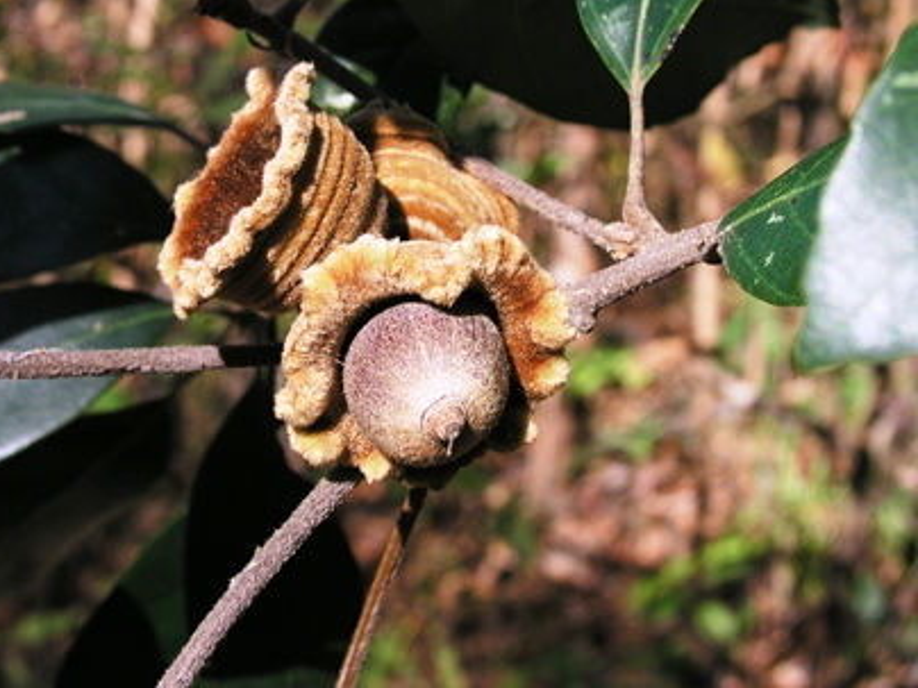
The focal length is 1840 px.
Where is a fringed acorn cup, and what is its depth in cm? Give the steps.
Location: (421, 355)
Edge pixels: (276, 414), (564, 298)
Size in the image = sqrt((564 - 276)**2 + (414 - 298)**2) = 310 px
Real size ~ 3.2 cm
Distance = focal length * real size / size in the image = 1840 * 3.2 / 310 = 19.0 cm
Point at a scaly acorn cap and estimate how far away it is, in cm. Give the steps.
Location: (269, 200)
Edge pixels: (185, 316), (330, 116)
Size in the image = sqrt((330 - 185)**2 + (316 - 116)**2) = 247 px
Real size ~ 2.6 cm
Distance = focal length * real size / size in the image = 1840 * 2.6 / 247 = 19.4 cm
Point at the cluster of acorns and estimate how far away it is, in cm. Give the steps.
Location: (373, 282)
Edge pixels: (232, 119), (519, 441)
Size in the image = sqrt((519 - 232)**2 + (441 - 119)**2) = 431 px
Real size ~ 4.5 cm
Distance = focal length * real size / size in the image = 1840 * 4.5 / 431 = 19.2 cm
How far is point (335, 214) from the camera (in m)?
0.194
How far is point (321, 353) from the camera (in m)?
0.191
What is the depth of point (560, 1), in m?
0.272
